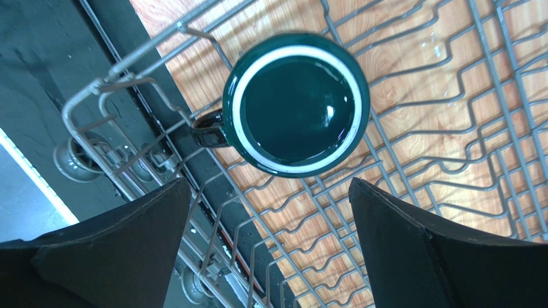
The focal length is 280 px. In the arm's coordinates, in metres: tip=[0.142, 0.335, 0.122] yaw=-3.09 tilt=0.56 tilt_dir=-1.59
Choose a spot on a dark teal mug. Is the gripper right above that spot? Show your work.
Dark teal mug: pixel (296, 102)
Where the gripper would land: (269, 175)
Error right in the picture: about 0.015 m
Error up in the picture: about 0.042 m
Picture right, in the arm's axes = (cos(yaw), sin(yaw)) = (cos(-3.09), sin(-3.09)) = (-0.999, -0.052)
Picture up, in the arm's axes = (-sin(yaw), cos(yaw)) = (0.052, -0.999)
Move = error right * picture right + error up * picture up = 0.015 * (-0.999, -0.052) + 0.042 * (0.052, -0.999) = (-0.013, -0.043) m
Goal = tip + move = (0.142, 0.335) + (-0.013, -0.043) = (0.129, 0.292) m
Distance to move = sqrt((-0.013)^2 + (-0.043)^2) = 0.045 m
Lined up (within 0.02 m)? 0.045 >= 0.02, so no
